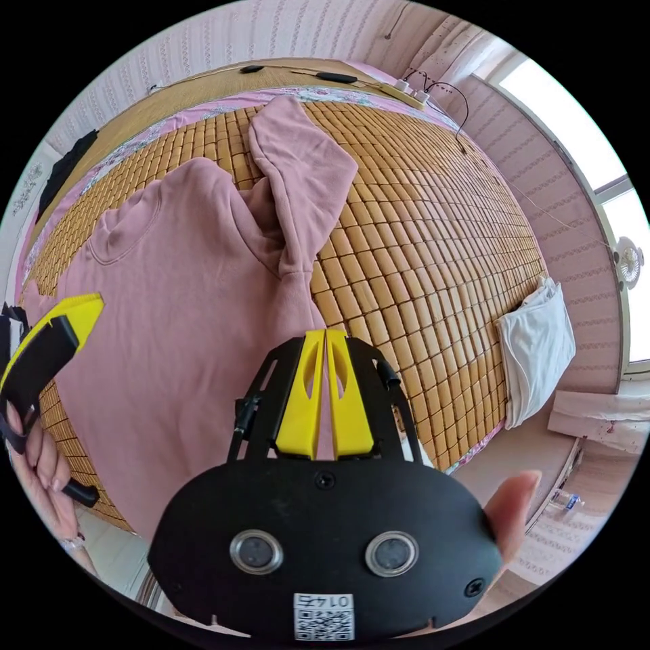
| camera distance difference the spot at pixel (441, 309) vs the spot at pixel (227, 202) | 2.5 in |
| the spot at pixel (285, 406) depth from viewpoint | 2.8 in |
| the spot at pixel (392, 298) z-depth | 8.3 in |
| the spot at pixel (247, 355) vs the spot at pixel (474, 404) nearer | the spot at pixel (247, 355) |
